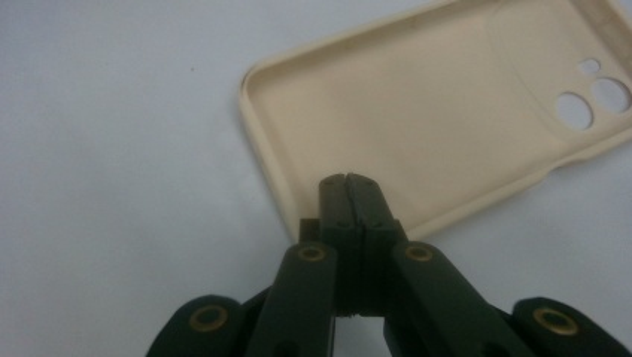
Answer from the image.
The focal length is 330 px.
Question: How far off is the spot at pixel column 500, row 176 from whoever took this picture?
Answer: 12.5cm

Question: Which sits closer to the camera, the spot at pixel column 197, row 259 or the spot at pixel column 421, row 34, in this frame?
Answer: the spot at pixel column 197, row 259

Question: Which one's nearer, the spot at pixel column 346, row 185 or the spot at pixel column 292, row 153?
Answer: the spot at pixel column 346, row 185

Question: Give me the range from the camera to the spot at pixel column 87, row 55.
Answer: 12.5cm

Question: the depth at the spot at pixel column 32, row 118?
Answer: 11.6cm

